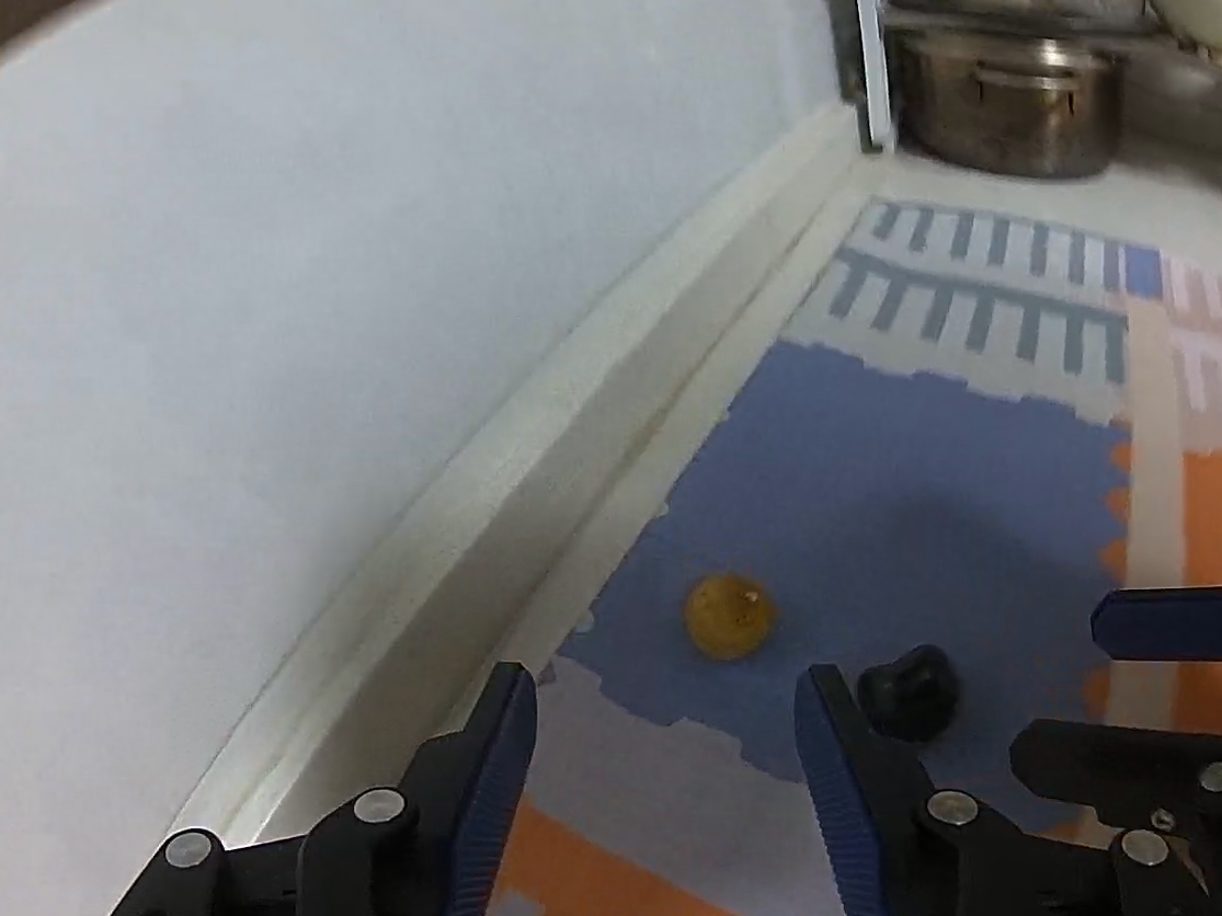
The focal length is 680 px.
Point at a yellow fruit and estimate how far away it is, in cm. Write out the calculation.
Pixel: (729, 613)
Edge pixels: (696, 584), (759, 647)
Size in pixels = sqrt((759 - 696)^2 + (647 - 584)^2) = 89 px
True size ≈ 2.8 cm
Distance from the camera = focal length * true size / size in pixels = 680 * 2.8 / 89 = 21.4 cm
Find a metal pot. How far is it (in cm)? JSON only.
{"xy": [1034, 107], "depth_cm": 36.2}
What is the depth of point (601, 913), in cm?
17.1
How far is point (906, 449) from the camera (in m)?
0.26
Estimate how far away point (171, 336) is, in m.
0.13
